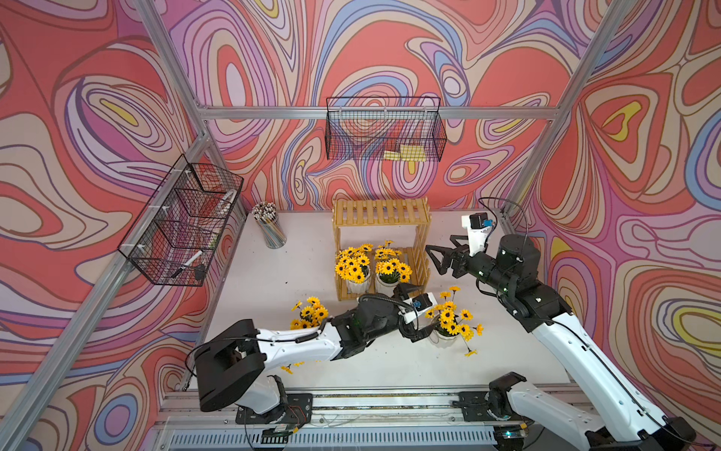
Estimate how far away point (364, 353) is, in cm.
84.1
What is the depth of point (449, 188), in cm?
119.0
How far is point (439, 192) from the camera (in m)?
1.205
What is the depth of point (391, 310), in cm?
57.6
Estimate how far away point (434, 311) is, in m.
0.800
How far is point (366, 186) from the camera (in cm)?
118.1
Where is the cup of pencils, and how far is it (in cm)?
(269, 214), 96.4 cm
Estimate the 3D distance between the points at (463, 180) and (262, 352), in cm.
102.2
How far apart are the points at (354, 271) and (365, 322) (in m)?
0.260
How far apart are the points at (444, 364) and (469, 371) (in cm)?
7.3
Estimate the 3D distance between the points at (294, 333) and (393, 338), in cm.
45.0
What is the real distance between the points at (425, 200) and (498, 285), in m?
0.376
